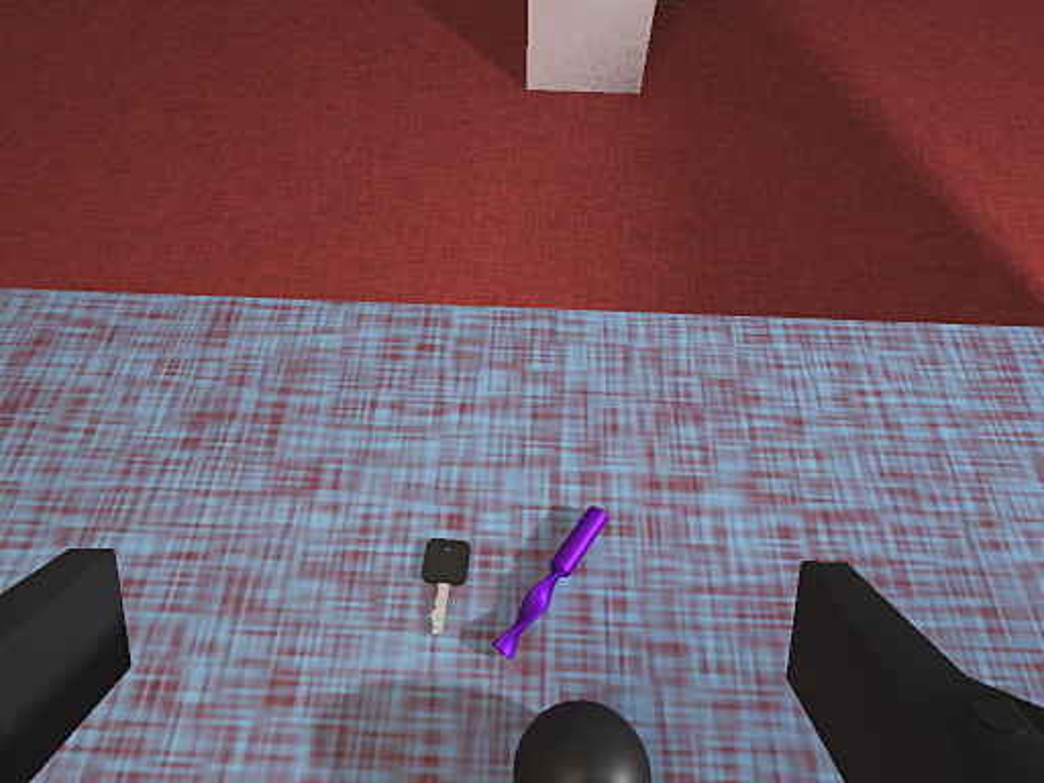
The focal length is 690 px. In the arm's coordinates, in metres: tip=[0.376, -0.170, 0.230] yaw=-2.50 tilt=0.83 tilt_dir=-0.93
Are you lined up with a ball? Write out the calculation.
Ball: at (580, 747)
Where the gripper would land if it went straight down: (491, 761)
Error right in the picture ≈ 0.035 m
Error up in the picture ≈ 0.001 m
Picture right, in the arm's axes = (cos(yaw), sin(yaw)) = (cos(-2.50), sin(-2.50)) = (-0.801, -0.598)
Picture up, in the arm's axes = (-sin(yaw), cos(yaw)) = (0.598, -0.801)
Move = error right × picture right + error up × picture up = 0.035 × (-0.801, -0.598) + 0.001 × (0.598, -0.801) = (-0.027, -0.022) m
New position = tip + move = (0.376, -0.170) + (-0.027, -0.022) = (0.349, -0.192) m
Distance to move = √((-0.027)² + (-0.022)²) = 0.035 m
Lined up (within 0.02 m)? 0.035 ≥ 0.02, so no
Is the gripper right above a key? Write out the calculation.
Key: at (445, 571)
Where the gripper would land if it went straight down: (491, 761)
Error right in the picture ≈ -0.027 m
Error up in the picture ≈ 0.085 m
Picture right, in the arm's axes = (cos(yaw), sin(yaw)) = (cos(-2.50), sin(-2.50)) = (-0.801, -0.598)
Picture up, in the arm's axes = (-sin(yaw), cos(yaw)) = (0.598, -0.801)
Move = error right × picture right + error up × picture up = -0.027 × (-0.801, -0.598) + 0.085 × (0.598, -0.801) = (0.072, -0.052) m
New position = tip + move = (0.376, -0.170) + (0.072, -0.052) = (0.448, -0.222) m
Distance to move = √(0.072² + (-0.052)²) = 0.089 m
Lined up (within 0.02 m)? 0.089 ≥ 0.02, so no
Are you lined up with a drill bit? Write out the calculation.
Drill bit: at (559, 569)
Where the gripper would land if it went straight down: (491, 761)
Error right in the picture ≈ 0.031 m
Error up in the picture ≈ 0.085 m
Picture right, in the arm's axes = (cos(yaw), sin(yaw)) = (cos(-2.50), sin(-2.50)) = (-0.801, -0.598)
Picture up, in the arm's axes = (-sin(yaw), cos(yaw)) = (0.598, -0.801)
Move = error right × picture right + error up × picture up = 0.031 × (-0.801, -0.598) + 0.085 × (0.598, -0.801) = (0.026, -0.087) m
New position = tip + move = (0.376, -0.170) + (0.026, -0.087) = (0.402, -0.257) m
Distance to move = √(0.026² + (-0.087)²) = 0.091 m
Lined up (within 0.02 m)? 0.091 ≥ 0.02, so no
